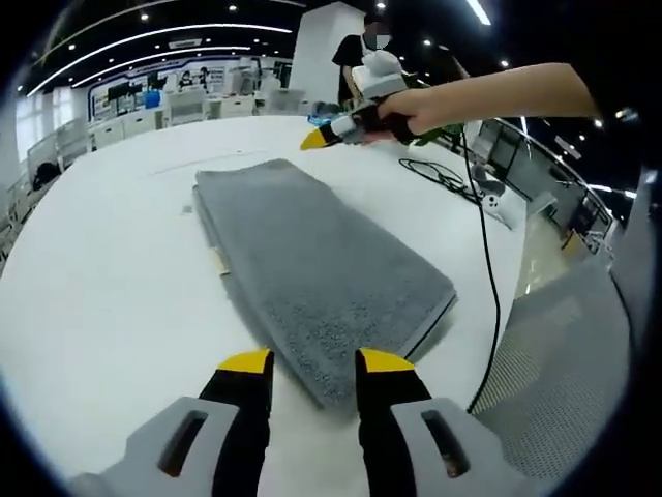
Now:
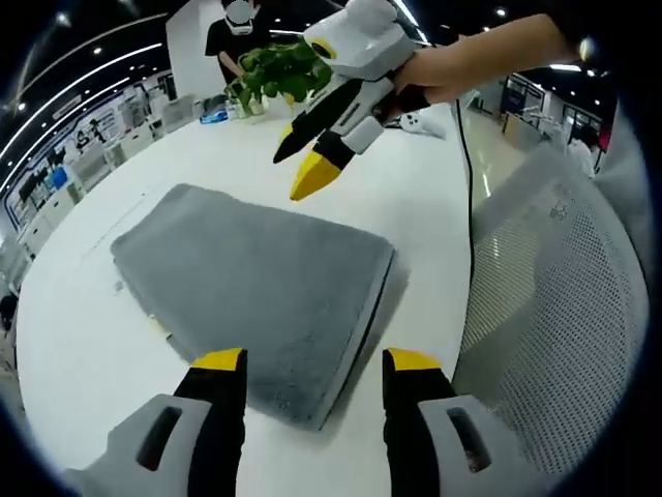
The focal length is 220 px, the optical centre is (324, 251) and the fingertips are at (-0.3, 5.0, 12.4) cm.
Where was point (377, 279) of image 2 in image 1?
[435, 310]
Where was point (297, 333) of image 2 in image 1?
[358, 322]
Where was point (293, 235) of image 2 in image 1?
[375, 245]
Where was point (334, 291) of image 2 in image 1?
[401, 304]
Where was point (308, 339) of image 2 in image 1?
[366, 331]
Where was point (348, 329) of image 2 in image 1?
[402, 338]
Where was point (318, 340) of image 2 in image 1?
[375, 335]
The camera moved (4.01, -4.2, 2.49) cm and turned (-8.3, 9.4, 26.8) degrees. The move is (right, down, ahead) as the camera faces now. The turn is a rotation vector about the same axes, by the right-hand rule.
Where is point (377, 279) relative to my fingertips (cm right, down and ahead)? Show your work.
Same point in image 1: (435, 310)
Lens distortion: significant, but it mostly cancels in the depth
Without the rotation = (435, 310) rotated by (8.3, -9.4, -26.8) degrees = (399, 232)
Disparity in y = 232 - 279 = -47 px
Pixels from centre = 232 - 251 = -19 px
Depth = (focal length * move down - pixels from centre * move ahead) / disparity = (220 * (-4.2) - (-19) * 2.49) / (-47) = (-924 - (-47.31)) / (-47) = -876.69 / (-47) = 18.7 cm
Right of the camera = (x - centre x) * depth / focal length = (377 - 324) * 18.7 / 220 = 4.5 cm
Down from the camera = (y - centre y) * depth / focal length = (279 - 251) * 18.7 / 220 = 2.4 cm
Offset = (right, down, depth) - fingertips = (4.5, 2.4, 18.7) - (-0.3, 5.0, 12.4) = (4.8, -2.6, 6.3) cm
Between the fingers? no
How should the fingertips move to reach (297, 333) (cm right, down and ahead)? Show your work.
Same point in image 1: (358, 322)
Lens distortion: small
Without the rotation = (358, 322) rotated by (8.3, -9.4, -26.8) degrees = (342, 275)
Disparity in y = 275 - 333 = -58 px
Pixels from centre = 275 - 251 = 24 px
Depth = (focal length * move down - pixels from centre * move ahead) / disparity = (220 * (-4.2) - 24 * 2.49) / (-58) = (-924 - 59.76) / (-58) = -983.76 / (-58) = 17.0 cm
Right of the camera ~ -2.2 cm
Down from the camera ~ 6.7 cm
Offset = (right, down, depth) - fingertips = (-2.2, 6.7, 17.0) - (-0.3, 5.0, 12.4) = (-1.9, 1.7, 4.6) cm
Between the fingers? no
